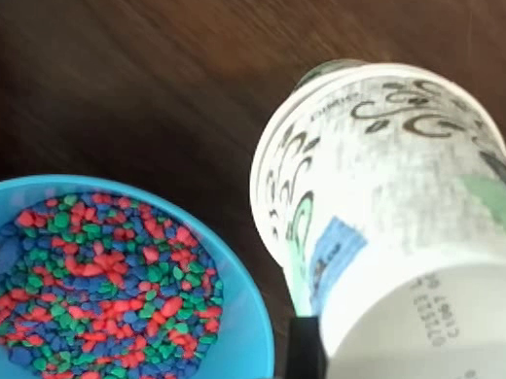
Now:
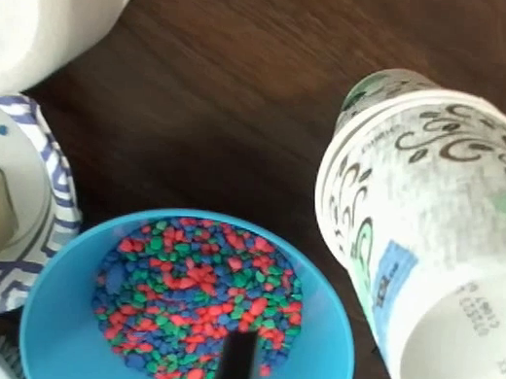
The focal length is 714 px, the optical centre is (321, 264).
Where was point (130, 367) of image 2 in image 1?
[14, 362]
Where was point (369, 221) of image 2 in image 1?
[310, 195]
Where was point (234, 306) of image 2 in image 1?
[145, 303]
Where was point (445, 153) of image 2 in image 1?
[409, 126]
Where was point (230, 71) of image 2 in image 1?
[170, 36]
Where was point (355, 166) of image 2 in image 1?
[301, 135]
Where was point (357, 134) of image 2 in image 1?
[307, 101]
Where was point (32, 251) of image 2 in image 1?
out of view
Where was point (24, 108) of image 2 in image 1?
out of view
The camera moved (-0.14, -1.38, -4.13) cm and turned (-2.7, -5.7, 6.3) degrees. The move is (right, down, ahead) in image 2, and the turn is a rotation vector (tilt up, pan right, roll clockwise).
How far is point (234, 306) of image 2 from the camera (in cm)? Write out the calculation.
Match in image 1: (145, 303)
Lens distortion: small
Without the rotation = (145, 303) rotated by (2.7, 5.7, -6.3) degrees = (222, 284)
Parallax in y = 284 − 306 = -22 px
Pixels from centre = 284 − 264 = 20 px
Depth = (focal length × move down − pixels from centre × move ahead) ÷ parallax = (714 × (-1.38) − 20 × (-4.13)) ÷ (-22) = (-985.32 − (-82.6)) ÷ (-22) = -902.72 ÷ (-22) = 41.0 cm
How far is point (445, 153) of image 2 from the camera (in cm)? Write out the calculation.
Match in image 1: (409, 126)
Lens distortion: small
Without the rotation = (409, 126) rotated by (2.7, 5.7, -6.3) degrees = (465, 75)
Parallax in y = 75 − 153 = -78 px
Pixels from centre = 75 − 264 = -189 px
Depth = (focal length × move down − pixels from centre × move ahead) ÷ parallax = (714 × (-1.38) − (-189) × (-4.13)) ÷ (-78) = (-985.32 − 780.57) ÷ (-78) = -1765.89 ÷ (-78) = 22.6 cm
